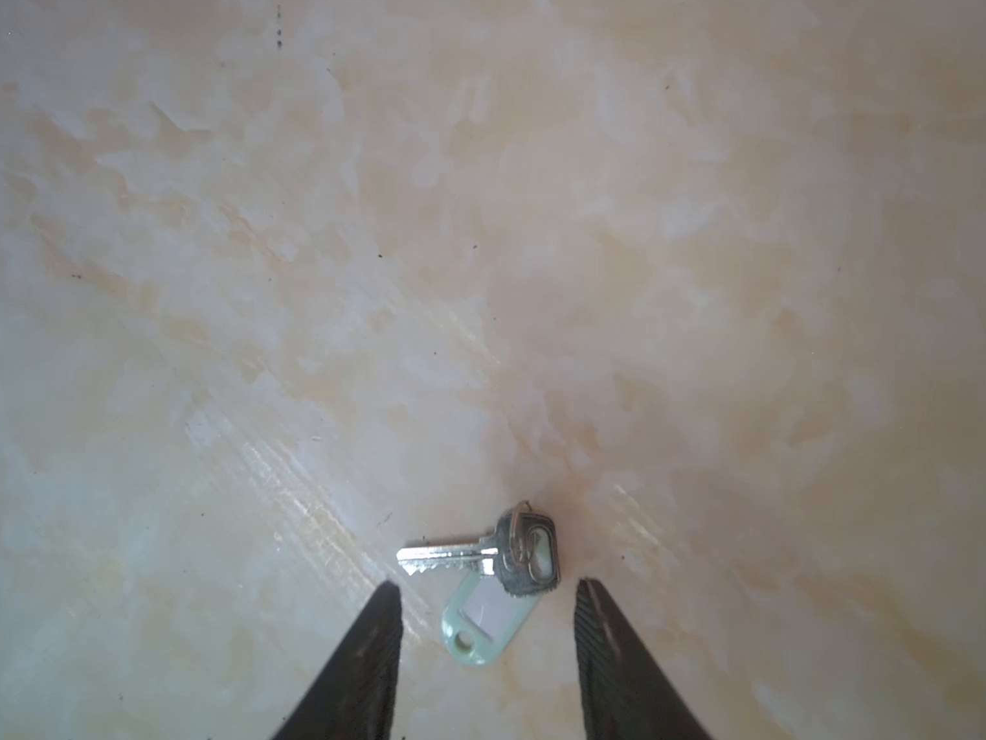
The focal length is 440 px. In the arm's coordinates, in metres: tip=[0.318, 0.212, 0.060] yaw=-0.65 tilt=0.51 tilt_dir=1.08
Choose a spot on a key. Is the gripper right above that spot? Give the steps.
Key: pixel (451, 556)
Going straight down, the gripper lands at: (494, 533)
Offset right in the picture ≈ -0.015 m
Offset up in the picture ≈ -0.010 m
Picture right, in the arm's axes = (cos(yaw), sin(yaw)) = (cos(-0.65), sin(-0.65)) = (0.796, -0.605)
Picture up, in the arm's axes = (-sin(yaw), cos(yaw)) = (0.605, 0.796)
Move = offset right × picture right + offset up × picture up = -0.015 × (0.796, -0.605) + (-0.010) × (0.605, 0.796) = (-0.018, 0.001) m
New position = tip + move = (0.318, 0.212) + (-0.018, 0.001) = (0.300, 0.213) m
Distance to move = √((-0.018)² + 0.001²) = 0.018 m
Lined up (within 0.02 m)? 0.018 < 0.02, so yes
